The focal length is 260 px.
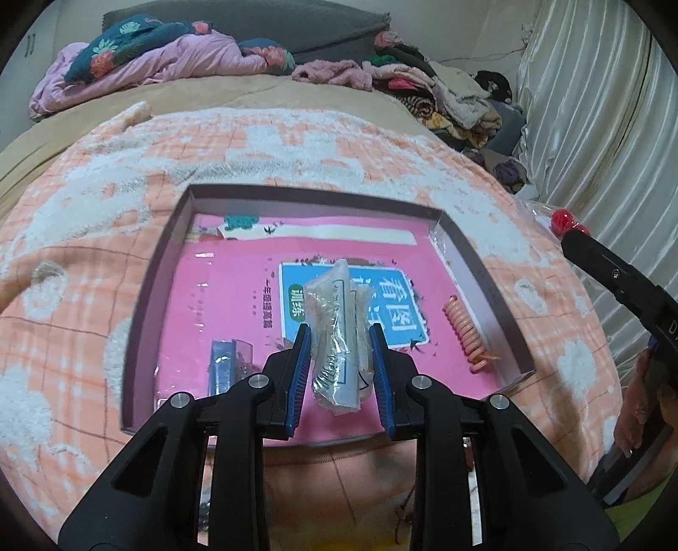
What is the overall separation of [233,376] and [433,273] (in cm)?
23.0

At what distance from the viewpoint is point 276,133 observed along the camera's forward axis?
1.453ft

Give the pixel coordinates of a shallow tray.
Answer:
[478, 276]

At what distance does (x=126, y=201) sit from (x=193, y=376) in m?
0.231

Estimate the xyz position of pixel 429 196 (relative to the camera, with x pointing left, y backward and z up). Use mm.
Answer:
(-156, -413, 125)

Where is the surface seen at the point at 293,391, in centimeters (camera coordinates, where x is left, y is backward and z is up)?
(1.4, -7.7, -3.9)

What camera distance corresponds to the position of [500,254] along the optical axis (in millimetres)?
352

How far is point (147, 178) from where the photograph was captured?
260 mm

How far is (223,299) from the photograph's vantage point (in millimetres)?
190

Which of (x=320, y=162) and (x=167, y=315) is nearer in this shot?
(x=167, y=315)

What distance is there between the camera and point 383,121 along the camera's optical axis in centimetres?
71.9

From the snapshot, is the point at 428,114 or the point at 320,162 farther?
the point at 428,114

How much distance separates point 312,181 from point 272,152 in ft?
0.349

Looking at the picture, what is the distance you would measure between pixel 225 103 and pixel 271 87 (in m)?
0.317

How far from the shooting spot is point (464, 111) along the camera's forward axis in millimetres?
1262

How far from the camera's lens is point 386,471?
0.133 meters

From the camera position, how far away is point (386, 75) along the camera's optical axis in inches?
48.53

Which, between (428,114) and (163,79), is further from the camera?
(428,114)
